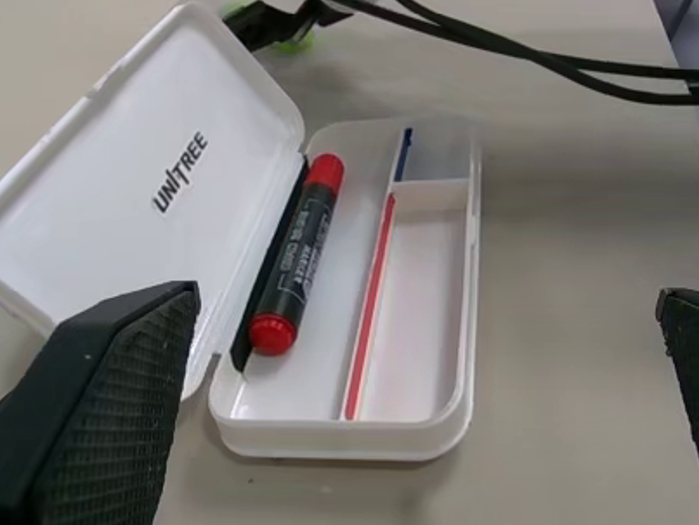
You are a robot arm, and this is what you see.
Kindly provide the distance between point (417, 413) and point (276, 219). Report lengths in cm. Answer: 11.6 centimetres
How far away does point (276, 219) sit from the point where this was shot in cm? Answer: 30.3 centimetres
What's the camera's distance to point (574, 269) in cm? Answer: 26.5 centimetres
I'm wondering how far point (113, 274) is from point (224, 78). Report lengths in cm. Answer: 12.2 centimetres
